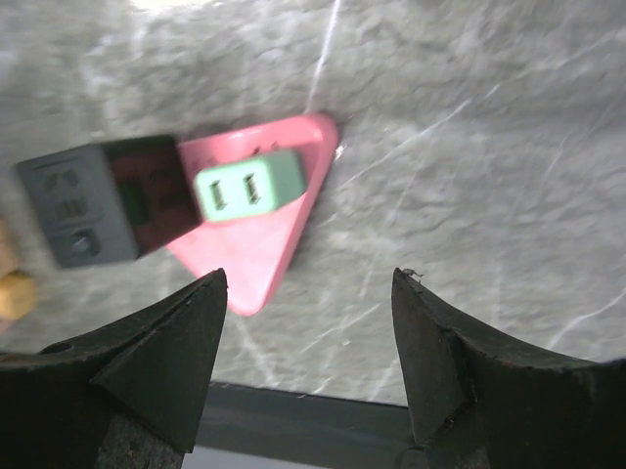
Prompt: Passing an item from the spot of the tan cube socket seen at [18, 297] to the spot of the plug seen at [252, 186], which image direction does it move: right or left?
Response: Right

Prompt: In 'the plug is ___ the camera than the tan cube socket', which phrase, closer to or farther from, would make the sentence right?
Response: Closer to

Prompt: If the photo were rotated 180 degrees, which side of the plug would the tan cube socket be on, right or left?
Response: Right

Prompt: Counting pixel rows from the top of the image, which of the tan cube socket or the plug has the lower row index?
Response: The plug

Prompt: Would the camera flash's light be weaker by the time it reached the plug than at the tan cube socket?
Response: No

